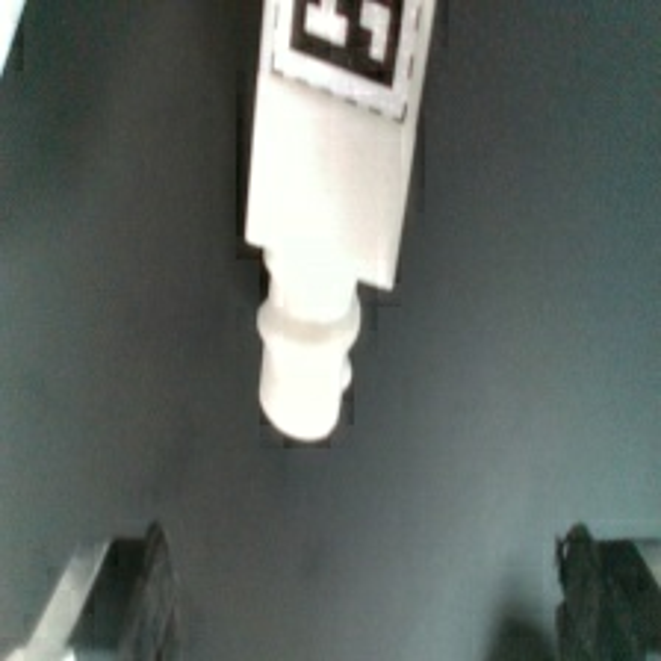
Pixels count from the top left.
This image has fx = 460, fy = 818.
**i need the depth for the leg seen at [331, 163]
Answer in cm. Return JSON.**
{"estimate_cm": 9}

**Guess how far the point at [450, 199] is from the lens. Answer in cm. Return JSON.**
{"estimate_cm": 12}

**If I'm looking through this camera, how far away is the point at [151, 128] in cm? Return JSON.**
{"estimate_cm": 12}

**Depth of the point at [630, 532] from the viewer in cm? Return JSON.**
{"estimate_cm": 14}

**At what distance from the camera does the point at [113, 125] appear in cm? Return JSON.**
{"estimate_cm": 12}

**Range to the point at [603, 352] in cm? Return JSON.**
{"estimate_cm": 13}

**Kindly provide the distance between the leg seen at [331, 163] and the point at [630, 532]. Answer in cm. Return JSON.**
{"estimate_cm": 12}

